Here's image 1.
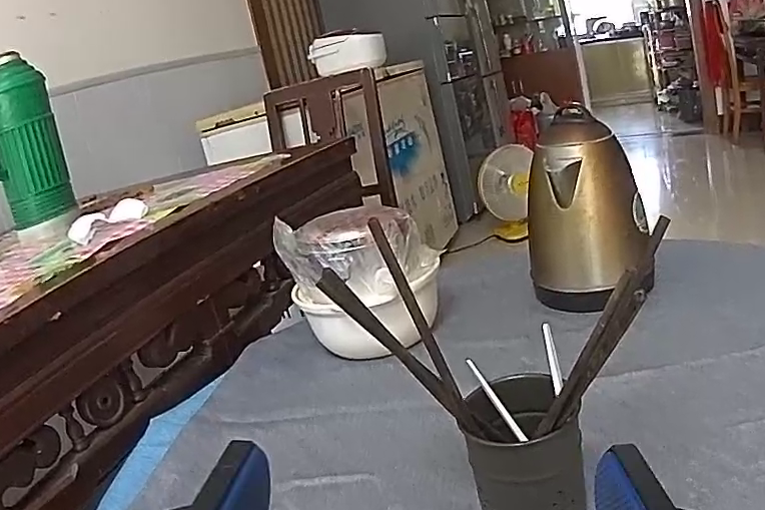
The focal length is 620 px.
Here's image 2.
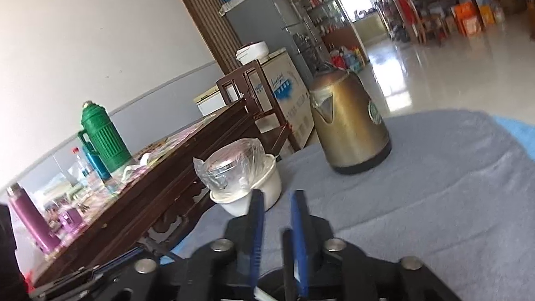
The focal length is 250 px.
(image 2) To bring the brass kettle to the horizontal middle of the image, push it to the left.
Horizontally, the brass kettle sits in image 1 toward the right.
